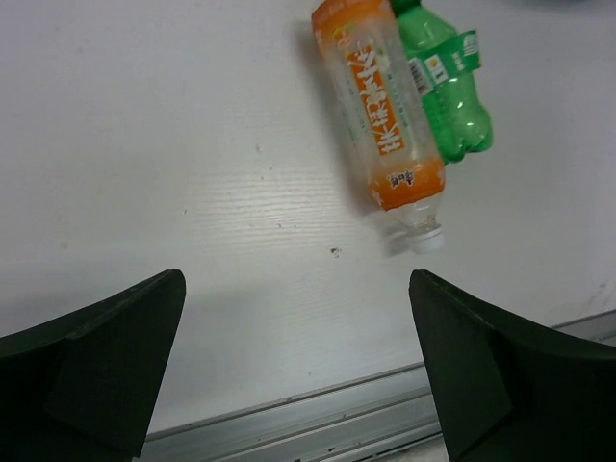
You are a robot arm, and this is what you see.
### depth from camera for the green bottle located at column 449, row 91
30.7 cm

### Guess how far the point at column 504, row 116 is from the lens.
39.5 cm

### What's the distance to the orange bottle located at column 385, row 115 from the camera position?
28.3 cm

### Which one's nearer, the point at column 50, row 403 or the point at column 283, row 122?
the point at column 50, row 403

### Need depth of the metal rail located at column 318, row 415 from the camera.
31.7 cm

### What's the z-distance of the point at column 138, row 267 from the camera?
27.4 cm

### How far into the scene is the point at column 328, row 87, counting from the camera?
32.8 cm

